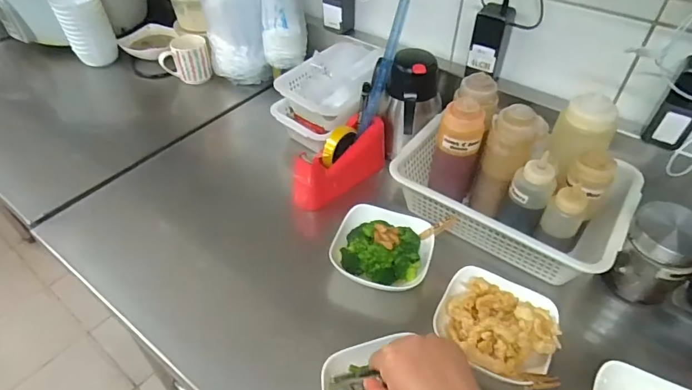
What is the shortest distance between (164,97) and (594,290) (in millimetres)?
1166

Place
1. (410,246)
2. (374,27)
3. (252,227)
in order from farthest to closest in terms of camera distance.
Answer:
(252,227)
(374,27)
(410,246)

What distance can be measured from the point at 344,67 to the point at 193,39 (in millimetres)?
406

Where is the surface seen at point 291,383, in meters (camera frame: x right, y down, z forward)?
(-0.128, 0.440, 0.998)

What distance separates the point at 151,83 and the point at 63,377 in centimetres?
102.1

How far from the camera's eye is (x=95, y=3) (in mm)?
1008

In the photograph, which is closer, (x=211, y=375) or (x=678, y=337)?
(x=678, y=337)

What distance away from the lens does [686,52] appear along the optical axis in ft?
1.969

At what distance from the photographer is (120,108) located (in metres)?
1.208

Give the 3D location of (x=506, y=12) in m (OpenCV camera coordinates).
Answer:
(0.269, -0.305, 0.716)

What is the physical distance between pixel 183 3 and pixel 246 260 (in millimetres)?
631

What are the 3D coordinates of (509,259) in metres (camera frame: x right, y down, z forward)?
(0.261, 0.103, 0.682)

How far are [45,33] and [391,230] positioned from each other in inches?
43.02

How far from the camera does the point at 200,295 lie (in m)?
0.955

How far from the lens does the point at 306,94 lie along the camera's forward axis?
0.852m

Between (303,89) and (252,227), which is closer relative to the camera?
(303,89)

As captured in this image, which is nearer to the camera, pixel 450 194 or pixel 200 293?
pixel 450 194

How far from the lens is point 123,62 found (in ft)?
3.702

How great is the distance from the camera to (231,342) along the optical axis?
3.186ft

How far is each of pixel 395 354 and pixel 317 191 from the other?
40.7 cm

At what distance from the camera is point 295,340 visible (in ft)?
3.334

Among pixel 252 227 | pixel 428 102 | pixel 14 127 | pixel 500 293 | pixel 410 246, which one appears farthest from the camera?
pixel 14 127

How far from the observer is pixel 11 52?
4.014 feet
